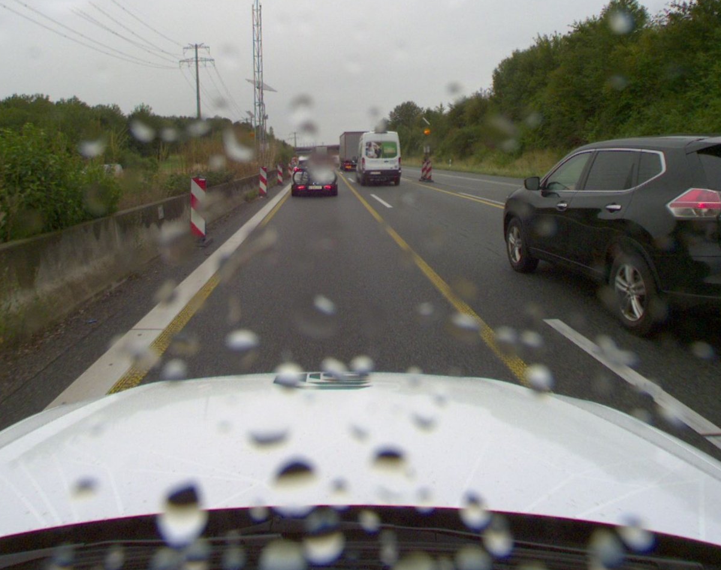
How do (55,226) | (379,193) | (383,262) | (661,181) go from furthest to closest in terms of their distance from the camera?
(379,193)
(383,262)
(55,226)
(661,181)

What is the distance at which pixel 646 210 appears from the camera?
500 centimetres

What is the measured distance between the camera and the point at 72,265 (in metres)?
6.01

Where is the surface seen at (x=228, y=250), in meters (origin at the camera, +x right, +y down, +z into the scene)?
(-2.16, -0.55, 9.36)

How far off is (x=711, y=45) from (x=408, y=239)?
27.5 m

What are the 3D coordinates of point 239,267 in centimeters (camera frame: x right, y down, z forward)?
(-169, -26, 808)

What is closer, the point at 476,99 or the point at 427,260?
the point at 427,260

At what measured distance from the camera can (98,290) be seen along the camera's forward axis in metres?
6.35

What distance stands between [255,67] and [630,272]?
34.6 metres

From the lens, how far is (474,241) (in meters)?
10.4

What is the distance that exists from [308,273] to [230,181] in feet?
34.1

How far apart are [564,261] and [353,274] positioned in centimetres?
252

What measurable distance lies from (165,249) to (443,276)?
4408 millimetres

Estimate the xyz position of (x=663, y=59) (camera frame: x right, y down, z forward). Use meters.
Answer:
(17.26, -12.68, 32.72)

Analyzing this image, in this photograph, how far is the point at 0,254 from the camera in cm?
459

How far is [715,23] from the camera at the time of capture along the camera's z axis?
98.4 ft

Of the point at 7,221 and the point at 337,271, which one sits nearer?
the point at 7,221

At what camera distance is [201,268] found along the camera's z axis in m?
7.98

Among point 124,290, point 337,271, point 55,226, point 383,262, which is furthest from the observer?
point 383,262

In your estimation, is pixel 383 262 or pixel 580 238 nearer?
pixel 580 238

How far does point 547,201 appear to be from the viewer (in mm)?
6750

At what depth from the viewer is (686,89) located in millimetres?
29718

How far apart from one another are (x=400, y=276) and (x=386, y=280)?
1.17 ft
